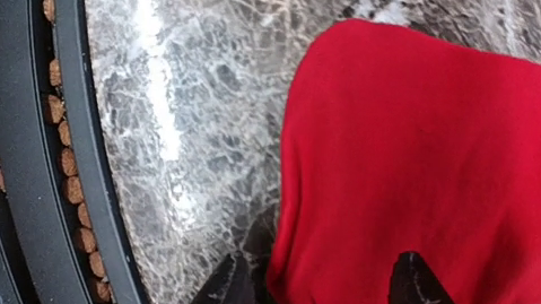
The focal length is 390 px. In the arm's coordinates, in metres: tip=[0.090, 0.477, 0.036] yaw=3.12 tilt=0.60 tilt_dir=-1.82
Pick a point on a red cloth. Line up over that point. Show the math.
Red cloth: pixel (537, 181)
Where the gripper would land: (314, 251)
Gap right in the image ≈ 0.066 m
Gap up in the image ≈ 0.015 m
Image right, in the arm's axes = (cos(yaw), sin(yaw)) = (cos(3.12), sin(3.12)) = (-1.000, 0.022)
Image up, in the arm's axes = (-sin(yaw), cos(yaw)) = (-0.022, -1.000)
Move = gap right * image right + gap up * image up = 0.066 * (-1.000, 0.022) + 0.015 * (-0.022, -1.000) = (-0.066, -0.014) m
New position = tip + move = (0.090, 0.477) + (-0.066, -0.014) = (0.024, 0.463) m
Distance to move = sqrt((-0.066)^2 + (-0.014)^2) = 0.067 m
Lined up before moving (within 0.02 m)? 0.067 >= 0.02, so no
